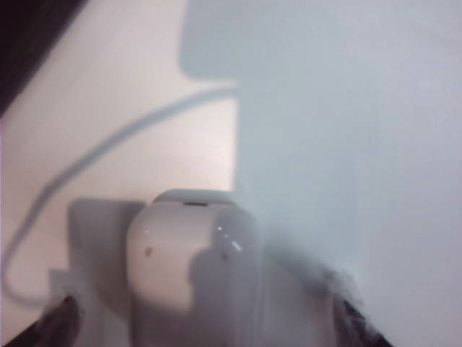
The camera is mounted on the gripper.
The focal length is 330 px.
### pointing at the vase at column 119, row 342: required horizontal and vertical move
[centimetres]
Not found.

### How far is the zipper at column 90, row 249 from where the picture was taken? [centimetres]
Not in view.

